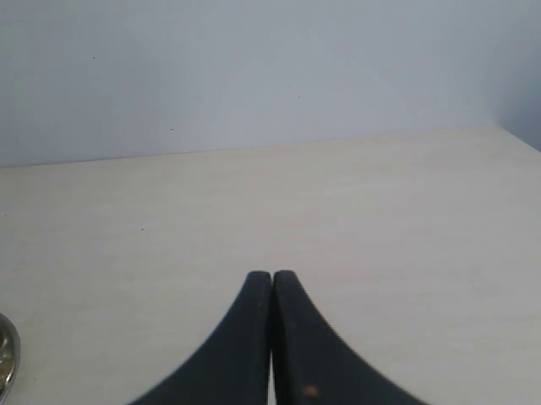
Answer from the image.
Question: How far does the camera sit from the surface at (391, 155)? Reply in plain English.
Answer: Close to 24.3 inches.

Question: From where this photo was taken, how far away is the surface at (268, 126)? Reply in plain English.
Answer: Approximately 26.2 inches.

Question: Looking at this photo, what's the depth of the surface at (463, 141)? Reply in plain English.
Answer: It's 25.4 inches away.

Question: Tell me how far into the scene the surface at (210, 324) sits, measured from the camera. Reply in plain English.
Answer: 14.2 inches or so.

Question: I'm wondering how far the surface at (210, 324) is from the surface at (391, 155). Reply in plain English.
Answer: Close to 15.1 inches.

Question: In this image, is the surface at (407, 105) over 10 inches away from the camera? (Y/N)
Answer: Y

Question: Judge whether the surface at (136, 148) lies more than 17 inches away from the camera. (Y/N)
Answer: Y

